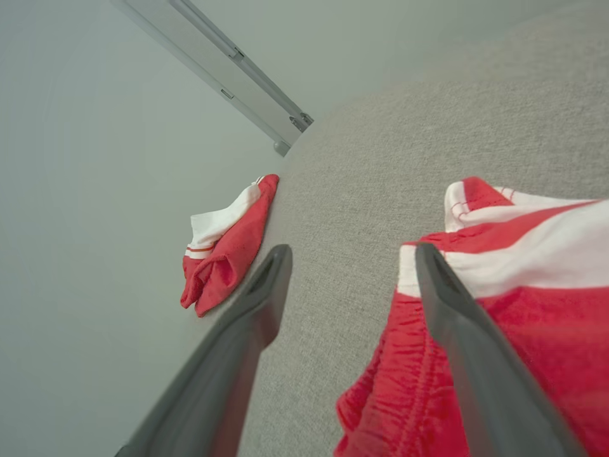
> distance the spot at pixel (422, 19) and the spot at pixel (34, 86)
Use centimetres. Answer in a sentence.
Measured point to point, the spot at pixel (422, 19) and the spot at pixel (34, 86) are 79.2cm apart.
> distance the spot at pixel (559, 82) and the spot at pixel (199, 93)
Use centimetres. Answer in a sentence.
Measured point to point, the spot at pixel (559, 82) and the spot at pixel (199, 93) are 85.6cm apart.
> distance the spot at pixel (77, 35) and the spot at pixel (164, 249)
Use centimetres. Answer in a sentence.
Measured point to point, the spot at pixel (77, 35) and the spot at pixel (164, 249) are 52.0cm apart.
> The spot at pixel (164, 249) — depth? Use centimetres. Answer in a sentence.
From the lens, the spot at pixel (164, 249) is about 84.9cm away.
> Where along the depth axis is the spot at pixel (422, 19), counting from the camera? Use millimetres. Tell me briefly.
The depth of the spot at pixel (422, 19) is 523mm.
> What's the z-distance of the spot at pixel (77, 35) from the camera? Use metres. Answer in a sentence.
The z-distance from the camera to the spot at pixel (77, 35) is 0.731m.
